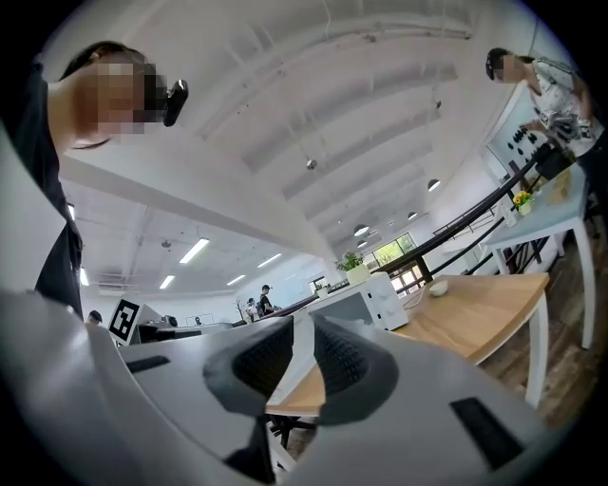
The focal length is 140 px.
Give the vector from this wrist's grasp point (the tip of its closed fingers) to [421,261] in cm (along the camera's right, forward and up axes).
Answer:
(93.2, 82.7, -6.7)

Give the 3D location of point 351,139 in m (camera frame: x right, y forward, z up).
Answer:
(1.168, 2.867, 2.572)

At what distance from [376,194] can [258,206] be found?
15.923 ft

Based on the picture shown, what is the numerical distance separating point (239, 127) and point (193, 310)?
607.3 centimetres

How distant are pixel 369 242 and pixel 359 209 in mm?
1584

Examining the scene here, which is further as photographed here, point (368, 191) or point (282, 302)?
point (282, 302)

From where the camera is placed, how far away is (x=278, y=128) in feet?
6.83

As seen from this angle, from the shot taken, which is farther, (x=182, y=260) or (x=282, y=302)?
(x=282, y=302)

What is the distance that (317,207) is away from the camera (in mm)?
4915

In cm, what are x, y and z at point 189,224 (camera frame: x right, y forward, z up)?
(-283.6, 301.0, 54.4)

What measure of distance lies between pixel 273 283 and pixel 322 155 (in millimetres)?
5018

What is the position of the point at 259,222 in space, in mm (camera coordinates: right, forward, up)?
(-668, 2138, 364)

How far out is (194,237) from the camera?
3478mm

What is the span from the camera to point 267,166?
2.69m

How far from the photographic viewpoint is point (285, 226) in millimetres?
3026

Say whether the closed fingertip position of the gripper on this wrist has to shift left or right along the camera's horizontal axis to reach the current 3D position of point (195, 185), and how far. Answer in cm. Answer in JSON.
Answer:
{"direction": "left", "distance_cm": 110.5}

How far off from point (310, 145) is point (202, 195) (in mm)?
2438

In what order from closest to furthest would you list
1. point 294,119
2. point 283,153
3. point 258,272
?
point 294,119 < point 283,153 < point 258,272

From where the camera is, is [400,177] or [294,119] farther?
[400,177]

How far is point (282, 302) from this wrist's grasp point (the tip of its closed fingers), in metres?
5.96

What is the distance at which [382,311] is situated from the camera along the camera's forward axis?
20.80 inches

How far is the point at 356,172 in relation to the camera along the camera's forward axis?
3978 millimetres

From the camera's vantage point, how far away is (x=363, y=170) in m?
3.97

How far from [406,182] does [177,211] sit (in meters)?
7.05

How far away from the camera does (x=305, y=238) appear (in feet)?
13.18

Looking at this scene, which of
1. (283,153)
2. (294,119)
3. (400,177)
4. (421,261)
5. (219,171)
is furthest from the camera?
(400,177)

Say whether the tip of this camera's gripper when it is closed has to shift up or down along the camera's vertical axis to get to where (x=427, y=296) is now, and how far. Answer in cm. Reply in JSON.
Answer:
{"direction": "down", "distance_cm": 22.1}
